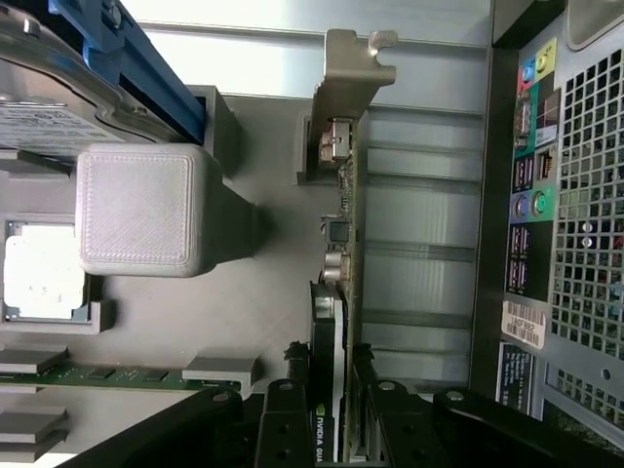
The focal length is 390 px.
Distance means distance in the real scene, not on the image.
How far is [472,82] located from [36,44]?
213mm

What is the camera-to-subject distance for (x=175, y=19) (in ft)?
0.738

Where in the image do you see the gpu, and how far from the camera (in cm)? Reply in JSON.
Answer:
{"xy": [348, 224], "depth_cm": 14.6}

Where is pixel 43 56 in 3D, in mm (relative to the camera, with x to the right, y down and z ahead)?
(-62, -43, 88)

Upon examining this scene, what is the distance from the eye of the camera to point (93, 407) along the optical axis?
220mm

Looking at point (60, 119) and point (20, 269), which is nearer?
point (60, 119)

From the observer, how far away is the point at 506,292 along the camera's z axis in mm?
204

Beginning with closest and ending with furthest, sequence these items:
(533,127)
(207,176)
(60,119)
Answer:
(207,176) < (60,119) < (533,127)

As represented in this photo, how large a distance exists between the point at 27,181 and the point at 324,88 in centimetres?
20.2

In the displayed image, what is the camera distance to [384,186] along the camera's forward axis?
0.225 m

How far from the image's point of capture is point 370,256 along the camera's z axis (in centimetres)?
22.6

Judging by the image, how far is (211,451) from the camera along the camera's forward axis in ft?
0.304

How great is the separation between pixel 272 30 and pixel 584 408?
0.814 ft

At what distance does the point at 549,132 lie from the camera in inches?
6.92

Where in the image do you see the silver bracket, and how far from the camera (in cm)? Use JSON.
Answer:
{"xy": [356, 68], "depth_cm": 9.9}

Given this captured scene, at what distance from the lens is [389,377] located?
224 millimetres

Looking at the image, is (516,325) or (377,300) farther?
(377,300)

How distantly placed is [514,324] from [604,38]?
0.131 metres

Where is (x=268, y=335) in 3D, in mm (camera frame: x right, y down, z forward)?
(-24, 56, 220)
